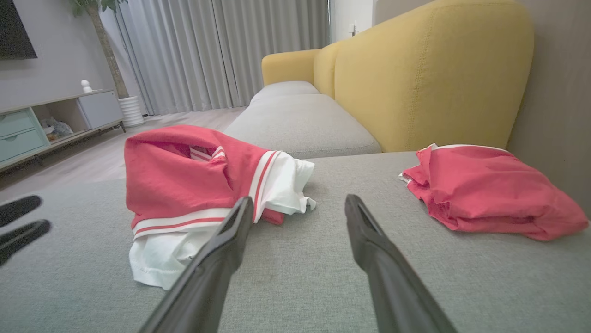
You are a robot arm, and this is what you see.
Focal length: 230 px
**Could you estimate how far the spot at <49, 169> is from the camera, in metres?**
1.750 metres

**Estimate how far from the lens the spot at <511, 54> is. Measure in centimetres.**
48.7 centimetres

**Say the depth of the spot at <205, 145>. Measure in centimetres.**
25.3 centimetres

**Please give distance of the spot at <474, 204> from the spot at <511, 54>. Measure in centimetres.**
49.3 centimetres

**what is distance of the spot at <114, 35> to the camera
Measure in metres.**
3.027 metres

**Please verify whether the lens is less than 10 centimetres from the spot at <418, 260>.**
No

